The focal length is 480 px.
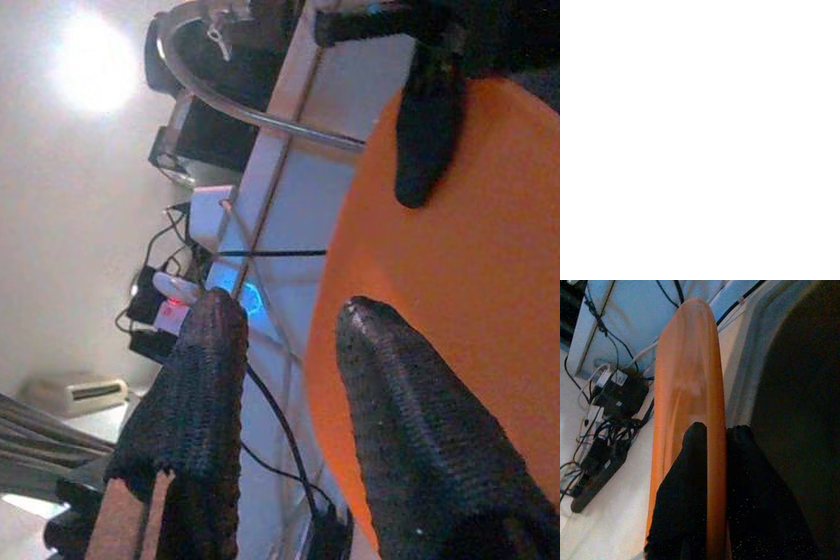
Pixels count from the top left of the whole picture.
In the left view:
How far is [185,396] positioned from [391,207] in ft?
0.760

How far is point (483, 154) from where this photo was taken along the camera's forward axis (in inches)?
7.95

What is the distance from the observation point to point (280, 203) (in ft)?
1.961

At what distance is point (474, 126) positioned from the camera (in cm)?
20.7

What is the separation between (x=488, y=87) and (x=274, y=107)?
0.404 meters

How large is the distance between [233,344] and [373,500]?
34 millimetres

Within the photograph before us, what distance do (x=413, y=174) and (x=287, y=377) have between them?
36.7 centimetres

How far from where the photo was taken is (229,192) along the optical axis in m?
0.538

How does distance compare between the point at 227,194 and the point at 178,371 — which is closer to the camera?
the point at 178,371

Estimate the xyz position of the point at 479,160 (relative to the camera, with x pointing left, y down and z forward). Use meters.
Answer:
(-0.084, -0.050, 0.204)

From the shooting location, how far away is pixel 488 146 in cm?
19.8

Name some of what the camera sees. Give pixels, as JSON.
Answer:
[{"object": "plate", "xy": [508, 293]}]

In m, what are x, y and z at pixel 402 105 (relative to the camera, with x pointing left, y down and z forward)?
(-0.062, -0.088, 0.243)

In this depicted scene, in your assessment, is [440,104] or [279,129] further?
[279,129]

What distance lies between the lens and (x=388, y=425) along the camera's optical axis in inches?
2.78

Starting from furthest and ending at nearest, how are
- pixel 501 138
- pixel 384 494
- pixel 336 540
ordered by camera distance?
pixel 336 540 > pixel 501 138 > pixel 384 494

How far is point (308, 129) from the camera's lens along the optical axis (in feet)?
1.802

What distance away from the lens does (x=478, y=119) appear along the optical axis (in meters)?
0.203
